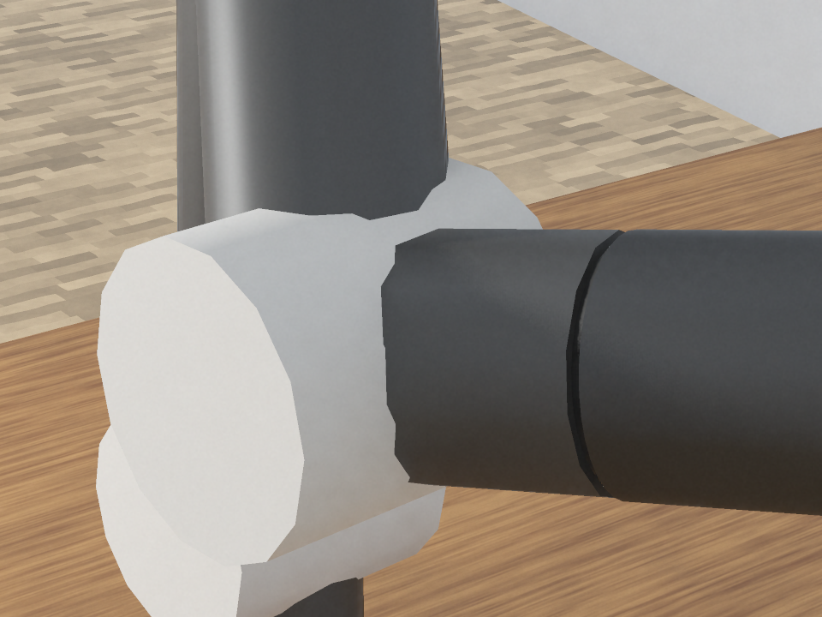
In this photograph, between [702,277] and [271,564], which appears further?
[271,564]

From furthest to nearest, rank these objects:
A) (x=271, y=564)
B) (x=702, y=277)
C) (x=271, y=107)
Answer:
(x=271, y=564) → (x=271, y=107) → (x=702, y=277)

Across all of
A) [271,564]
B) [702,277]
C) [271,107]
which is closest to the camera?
[702,277]

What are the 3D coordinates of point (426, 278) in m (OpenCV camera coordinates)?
(0.003, -0.006, 0.456)

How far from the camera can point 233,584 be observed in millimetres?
632

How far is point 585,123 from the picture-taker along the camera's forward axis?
3.763 m

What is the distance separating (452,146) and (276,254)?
3204mm

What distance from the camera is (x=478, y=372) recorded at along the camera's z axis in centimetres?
44.3

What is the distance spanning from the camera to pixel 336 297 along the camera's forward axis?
1.482 feet

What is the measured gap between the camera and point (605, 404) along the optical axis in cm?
43.0

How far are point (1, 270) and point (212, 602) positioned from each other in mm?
2540

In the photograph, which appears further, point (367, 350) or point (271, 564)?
point (271, 564)

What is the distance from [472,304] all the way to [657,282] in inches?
1.59

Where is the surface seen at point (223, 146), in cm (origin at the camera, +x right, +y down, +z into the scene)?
(-4.2, -3.6, 48.7)

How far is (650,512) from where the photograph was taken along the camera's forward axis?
96.0 centimetres

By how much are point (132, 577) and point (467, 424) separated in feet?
0.839

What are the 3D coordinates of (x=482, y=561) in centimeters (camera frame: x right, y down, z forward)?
(3.0, 10.8, 91.9)

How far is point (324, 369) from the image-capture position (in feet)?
1.454

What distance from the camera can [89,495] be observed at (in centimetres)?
97.6

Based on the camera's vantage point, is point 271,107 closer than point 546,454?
No

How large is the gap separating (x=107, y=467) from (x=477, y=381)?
253 millimetres

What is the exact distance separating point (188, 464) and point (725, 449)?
0.123 metres

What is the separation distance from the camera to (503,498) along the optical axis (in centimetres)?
97.3
